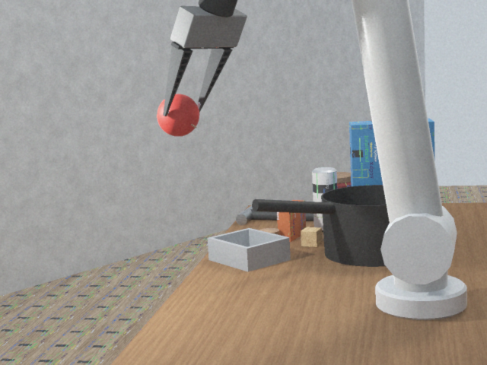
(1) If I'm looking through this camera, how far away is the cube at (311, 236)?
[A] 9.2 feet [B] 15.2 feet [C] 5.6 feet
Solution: C
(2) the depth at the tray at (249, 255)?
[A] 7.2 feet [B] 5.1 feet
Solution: B
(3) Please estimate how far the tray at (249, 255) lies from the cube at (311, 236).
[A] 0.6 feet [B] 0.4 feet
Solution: A
